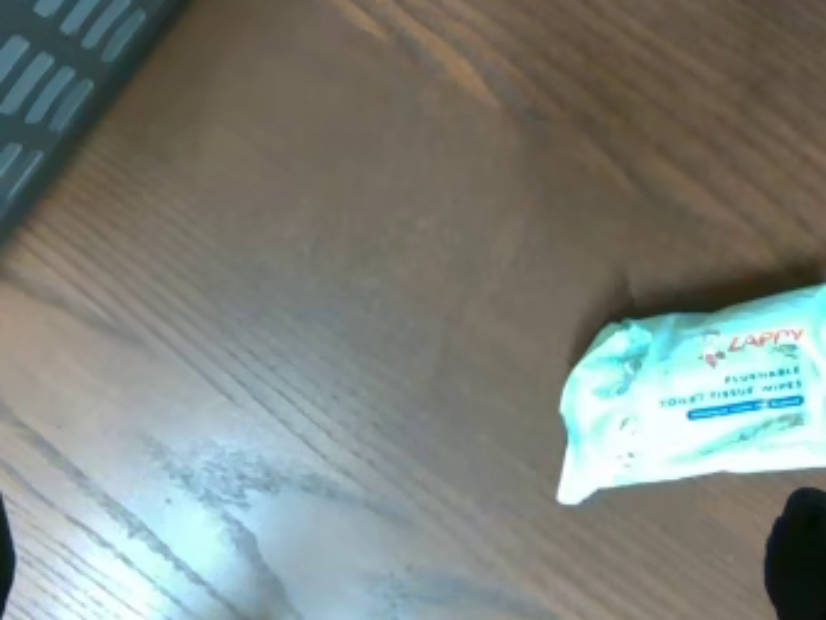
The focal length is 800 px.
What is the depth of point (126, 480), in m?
0.372
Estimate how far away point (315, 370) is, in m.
0.370
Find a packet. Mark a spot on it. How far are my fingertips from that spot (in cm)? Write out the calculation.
Where the fingertips would meet: pixel (375, 532), depth: about 9.5 cm
Packet: pixel (704, 392), depth: about 33.7 cm
Ahead = object depth - fingertip depth = 33.7 - 9.5 = 24.2 cm
Right of the fingertips: about 13.7 cm
Down from the fingertips: about 2.7 cm
Straight-line distance = sqrt(ahead^2 + right^2 + down^2) = sqrt(24.2^2 + 13.7^2 + 2.7^2) = 27.9 cm
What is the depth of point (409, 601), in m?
0.364
